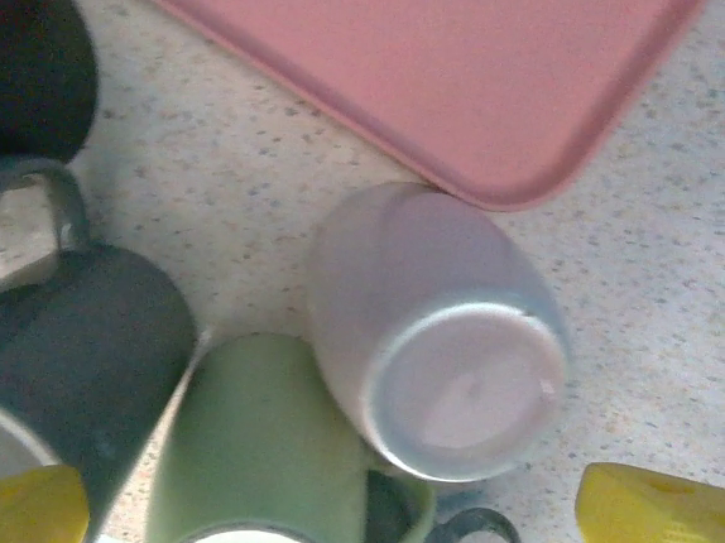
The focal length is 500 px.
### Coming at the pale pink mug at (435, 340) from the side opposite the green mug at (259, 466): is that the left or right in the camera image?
right

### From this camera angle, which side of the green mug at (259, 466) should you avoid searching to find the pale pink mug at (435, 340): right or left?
left

